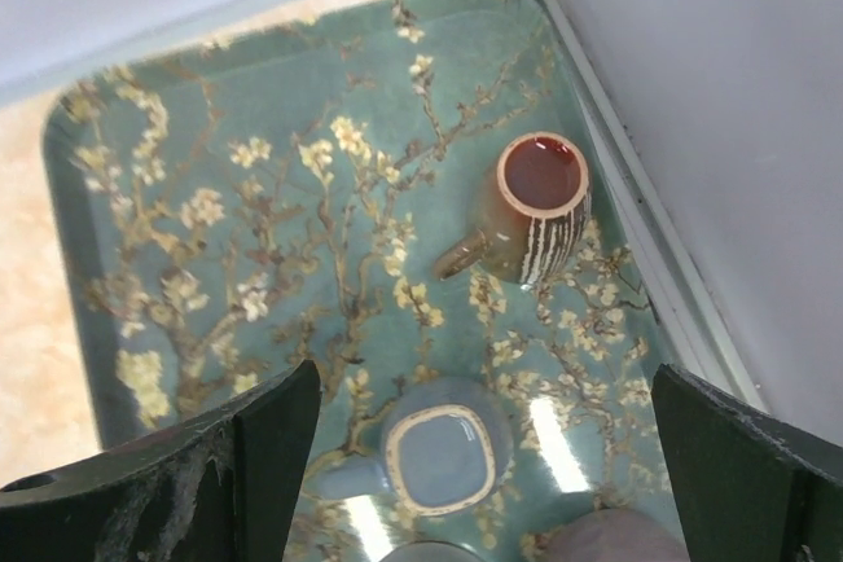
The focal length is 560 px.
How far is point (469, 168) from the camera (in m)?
0.342
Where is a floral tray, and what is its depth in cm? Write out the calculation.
Location: (269, 159)
Opposite edges: (92, 389), (631, 259)
Apparent size = sqrt((631 - 92)^2 + (389 - 259)^2) = 554 px
Real size: about 31.1 cm
Depth = focal length * real size / apparent size = 560 * 31.1 / 554 = 31.4 cm
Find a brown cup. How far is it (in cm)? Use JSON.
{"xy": [534, 202], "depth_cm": 25.0}
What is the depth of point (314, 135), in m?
0.341
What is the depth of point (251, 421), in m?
0.106
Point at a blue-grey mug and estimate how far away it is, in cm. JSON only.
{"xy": [442, 459], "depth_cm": 22.9}
